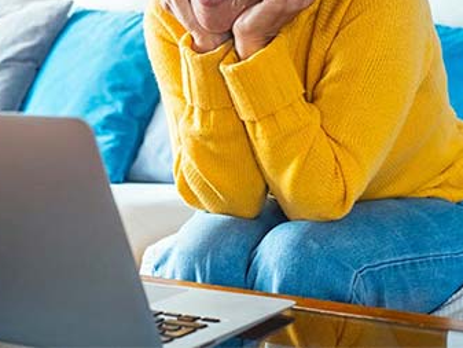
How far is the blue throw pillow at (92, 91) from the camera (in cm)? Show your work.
Endpoints: (76, 9), (122, 182)
True size ≈ 34.2 cm
Size in pixels = √((122 - 76)² + (182 - 9)²) = 179 px
Focal length ≈ 1230 px
Distance = focal length · true size / size in pixels = 1230 · 34.2 / 179 = 235.0 cm
